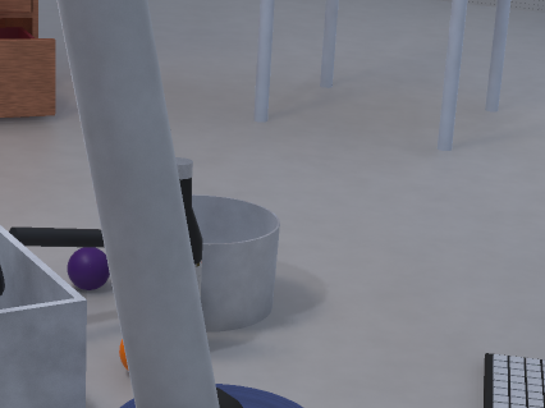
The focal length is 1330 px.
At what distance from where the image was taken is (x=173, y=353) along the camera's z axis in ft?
3.171

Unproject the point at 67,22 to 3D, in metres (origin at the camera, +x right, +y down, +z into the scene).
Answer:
(-0.142, -0.125, 0.922)

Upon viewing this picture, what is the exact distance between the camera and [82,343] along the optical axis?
1.264 metres

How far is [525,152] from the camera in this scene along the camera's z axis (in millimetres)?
2545

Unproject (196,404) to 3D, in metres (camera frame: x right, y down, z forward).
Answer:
(-0.056, 0.149, 0.981)

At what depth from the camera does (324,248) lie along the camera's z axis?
1.948 meters

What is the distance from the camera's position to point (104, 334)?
5.255 feet

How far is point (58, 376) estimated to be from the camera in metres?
1.260

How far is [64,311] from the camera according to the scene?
1.244m

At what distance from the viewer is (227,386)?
4.686ft

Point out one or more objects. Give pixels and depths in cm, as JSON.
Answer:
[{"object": "ball", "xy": [88, 267], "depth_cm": 170.5}]
